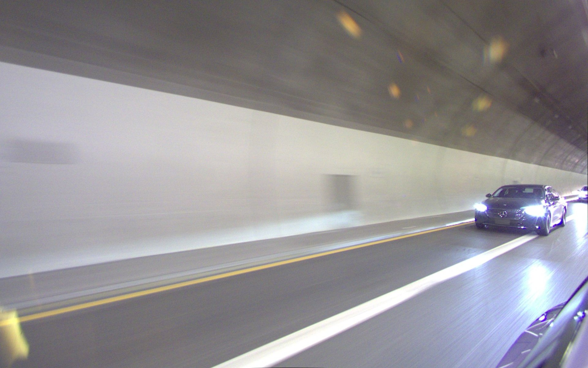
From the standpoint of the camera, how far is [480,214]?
9.87 metres

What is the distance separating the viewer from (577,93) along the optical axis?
18454 mm

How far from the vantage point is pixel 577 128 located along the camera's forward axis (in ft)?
84.0

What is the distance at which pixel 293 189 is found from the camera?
8128 millimetres

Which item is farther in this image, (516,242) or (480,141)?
(480,141)

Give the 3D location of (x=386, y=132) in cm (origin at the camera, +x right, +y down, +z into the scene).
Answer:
(341, -164, 1070)

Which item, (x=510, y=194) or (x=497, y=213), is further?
(x=510, y=194)

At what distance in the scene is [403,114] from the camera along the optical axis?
35.9 feet

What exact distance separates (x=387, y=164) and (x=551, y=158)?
27.0 m

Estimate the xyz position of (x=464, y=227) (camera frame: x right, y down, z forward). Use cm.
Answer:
(582, 150, 1016)

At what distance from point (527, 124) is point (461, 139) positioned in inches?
309

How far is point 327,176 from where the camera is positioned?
905 cm

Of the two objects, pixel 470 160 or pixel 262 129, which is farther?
pixel 470 160

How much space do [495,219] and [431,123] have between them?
4.48m

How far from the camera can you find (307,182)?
8500 mm

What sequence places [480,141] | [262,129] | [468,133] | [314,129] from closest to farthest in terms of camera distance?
1. [262,129]
2. [314,129]
3. [468,133]
4. [480,141]

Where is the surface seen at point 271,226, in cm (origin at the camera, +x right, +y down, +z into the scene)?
(-45, 107, 742)

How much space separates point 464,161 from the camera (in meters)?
15.7

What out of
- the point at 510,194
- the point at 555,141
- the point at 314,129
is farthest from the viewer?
the point at 555,141

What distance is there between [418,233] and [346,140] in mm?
3382

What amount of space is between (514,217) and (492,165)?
11.2m

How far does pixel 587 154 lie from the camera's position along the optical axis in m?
38.7

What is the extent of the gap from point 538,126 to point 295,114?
20.8m
